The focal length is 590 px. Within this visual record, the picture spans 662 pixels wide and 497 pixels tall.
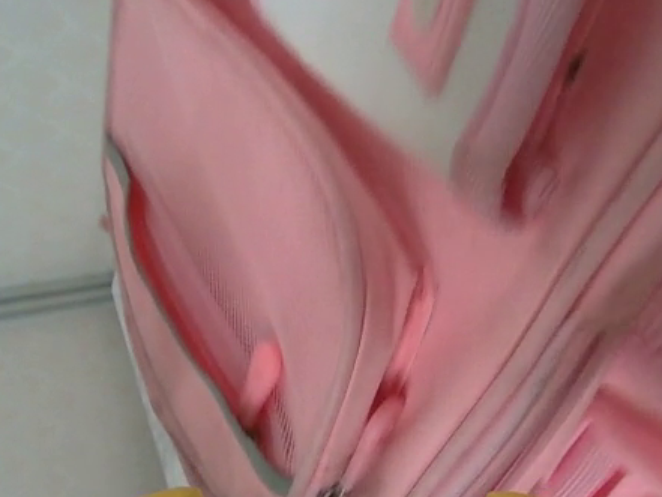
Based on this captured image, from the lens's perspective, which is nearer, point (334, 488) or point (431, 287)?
point (431, 287)

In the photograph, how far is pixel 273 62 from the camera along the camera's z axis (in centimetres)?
17.2

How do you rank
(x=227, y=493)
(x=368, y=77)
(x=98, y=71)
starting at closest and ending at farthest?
(x=368, y=77) < (x=227, y=493) < (x=98, y=71)

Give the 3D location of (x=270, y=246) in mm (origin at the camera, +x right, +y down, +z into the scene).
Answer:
(-17, 0, 173)

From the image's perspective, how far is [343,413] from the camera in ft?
0.49

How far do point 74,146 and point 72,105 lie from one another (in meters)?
0.06

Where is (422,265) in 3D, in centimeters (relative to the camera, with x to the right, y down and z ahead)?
(2.1, 0.4, 13.7)

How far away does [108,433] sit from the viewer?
76.0 cm

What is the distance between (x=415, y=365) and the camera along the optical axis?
0.14 metres

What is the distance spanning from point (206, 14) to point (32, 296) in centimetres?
71.3

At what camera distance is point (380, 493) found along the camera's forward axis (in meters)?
0.15

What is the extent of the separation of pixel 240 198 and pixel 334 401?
0.236 ft

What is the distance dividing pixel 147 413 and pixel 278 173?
2.266ft

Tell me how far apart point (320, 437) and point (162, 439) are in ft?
2.07

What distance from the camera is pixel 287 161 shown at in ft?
0.52

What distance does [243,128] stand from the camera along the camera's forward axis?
17.7 cm

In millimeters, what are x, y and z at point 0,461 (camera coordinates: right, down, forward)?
(-396, 256, 695)

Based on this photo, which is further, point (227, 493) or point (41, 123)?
point (41, 123)

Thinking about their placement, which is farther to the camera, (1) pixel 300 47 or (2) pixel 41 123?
(2) pixel 41 123

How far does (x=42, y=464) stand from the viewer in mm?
713

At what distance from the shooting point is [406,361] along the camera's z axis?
0.475ft

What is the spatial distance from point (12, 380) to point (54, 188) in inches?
11.44

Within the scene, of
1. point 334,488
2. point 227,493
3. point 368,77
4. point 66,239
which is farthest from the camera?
point 66,239
